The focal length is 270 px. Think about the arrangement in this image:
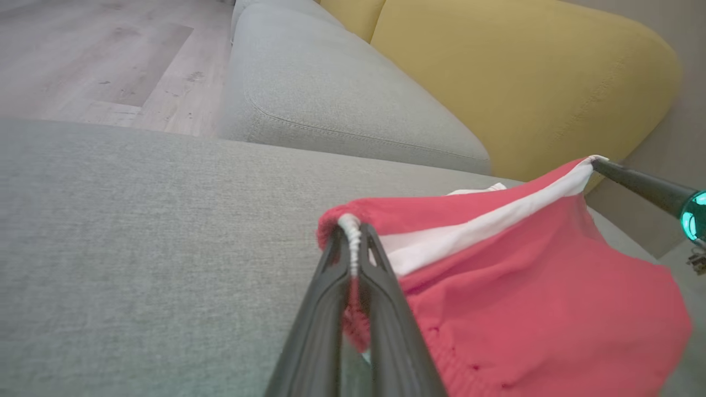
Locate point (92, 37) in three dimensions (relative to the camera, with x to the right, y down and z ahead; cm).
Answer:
(-115.1, -76.5, 111.5)

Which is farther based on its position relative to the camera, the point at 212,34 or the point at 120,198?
the point at 212,34

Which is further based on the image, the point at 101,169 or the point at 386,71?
the point at 386,71

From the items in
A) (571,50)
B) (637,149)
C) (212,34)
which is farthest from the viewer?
(212,34)

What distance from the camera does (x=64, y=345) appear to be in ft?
0.296

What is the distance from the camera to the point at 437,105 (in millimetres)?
702

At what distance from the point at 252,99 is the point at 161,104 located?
73.6cm

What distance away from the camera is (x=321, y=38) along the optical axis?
770mm

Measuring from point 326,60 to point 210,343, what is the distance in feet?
2.042

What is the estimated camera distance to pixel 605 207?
0.694 meters

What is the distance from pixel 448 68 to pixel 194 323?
93.9cm

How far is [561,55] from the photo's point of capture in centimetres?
54.1

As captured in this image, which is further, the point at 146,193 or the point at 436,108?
the point at 436,108

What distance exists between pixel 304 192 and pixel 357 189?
0.049 meters

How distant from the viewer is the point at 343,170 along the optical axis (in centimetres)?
26.0

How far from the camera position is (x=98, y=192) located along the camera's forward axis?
14.6 cm

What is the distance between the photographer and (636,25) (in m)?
0.469

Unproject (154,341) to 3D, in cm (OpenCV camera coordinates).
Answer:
(-7.7, 5.0, 10.1)

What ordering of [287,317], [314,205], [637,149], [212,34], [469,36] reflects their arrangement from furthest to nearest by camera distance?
[212,34]
[469,36]
[637,149]
[314,205]
[287,317]

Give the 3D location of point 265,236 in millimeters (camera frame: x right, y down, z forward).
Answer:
(-51, 15, 158)

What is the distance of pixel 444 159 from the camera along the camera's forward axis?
53.1 cm

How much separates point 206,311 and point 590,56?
0.735 meters

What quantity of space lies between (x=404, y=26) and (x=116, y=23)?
1459 millimetres
